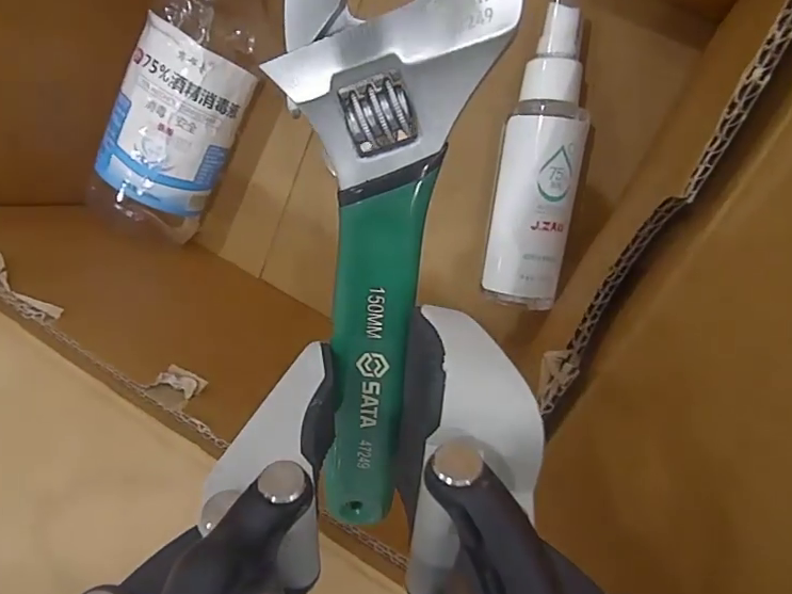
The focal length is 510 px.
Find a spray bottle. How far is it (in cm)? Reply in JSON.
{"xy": [538, 172], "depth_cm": 23.7}
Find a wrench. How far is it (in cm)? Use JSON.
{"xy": [385, 127], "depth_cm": 10.3}
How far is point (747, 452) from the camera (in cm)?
8.1
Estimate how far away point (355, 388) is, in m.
0.13
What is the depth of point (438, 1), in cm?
9.7
